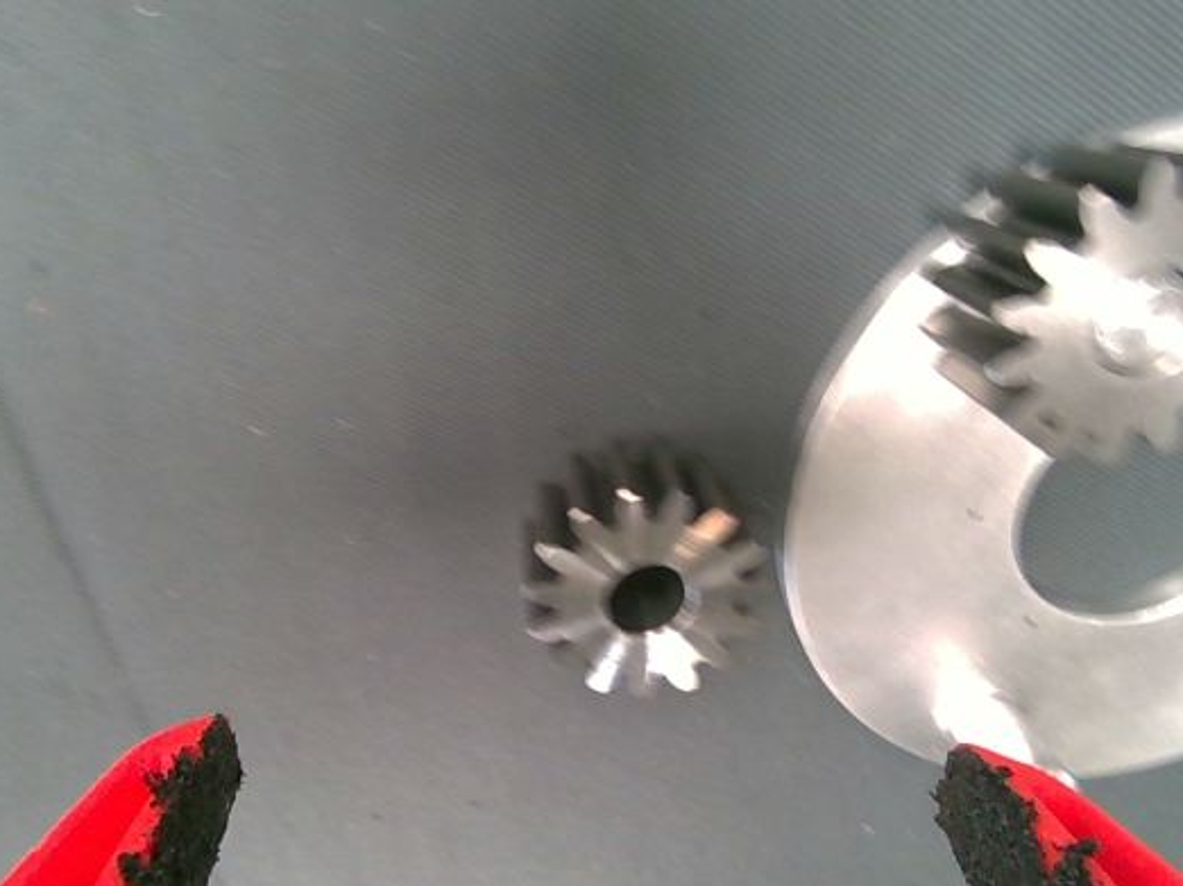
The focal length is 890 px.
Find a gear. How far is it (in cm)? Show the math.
Position in the image: (642, 572)
Endpoints: (631, 691), (658, 445)
Size in pixels = sqrt((658 - 631)^2 + (691 - 445)^2) = 247 px
Real size ≈ 4.6 cm
Depth = focal length * real size / size in pixels = 890 * 4.6 / 247 = 16.6 cm
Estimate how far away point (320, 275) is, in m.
0.150
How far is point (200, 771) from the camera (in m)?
0.087
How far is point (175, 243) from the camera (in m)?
0.148
